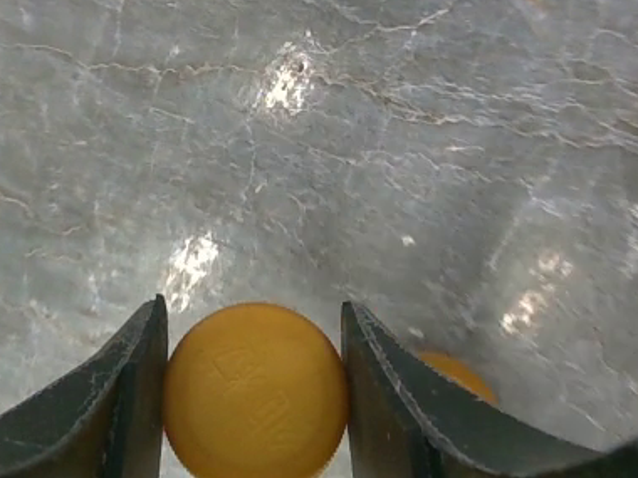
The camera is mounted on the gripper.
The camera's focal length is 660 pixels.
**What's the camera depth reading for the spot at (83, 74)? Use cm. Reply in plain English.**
The image puts the spot at (83, 74) at a depth of 19 cm.

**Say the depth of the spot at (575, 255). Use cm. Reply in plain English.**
Seen from the camera, the spot at (575, 255) lies at a depth of 17 cm.

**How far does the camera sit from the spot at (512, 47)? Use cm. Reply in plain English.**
Measured from the camera, the spot at (512, 47) is 17 cm away.

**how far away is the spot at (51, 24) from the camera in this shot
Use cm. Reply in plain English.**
In camera coordinates, the spot at (51, 24) has a depth of 19 cm.

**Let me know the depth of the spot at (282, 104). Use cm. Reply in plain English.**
The distance between the lens and the spot at (282, 104) is 18 cm.

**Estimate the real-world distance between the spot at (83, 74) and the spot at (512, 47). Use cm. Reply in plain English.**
The segment joining the spot at (83, 74) and the spot at (512, 47) has a length of 12 cm.

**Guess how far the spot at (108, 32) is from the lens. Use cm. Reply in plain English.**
Looking through the camera, the spot at (108, 32) is about 19 cm away.

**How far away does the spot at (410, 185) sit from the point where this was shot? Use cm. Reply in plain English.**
Along the camera's viewing axis, the spot at (410, 185) is 18 cm out.

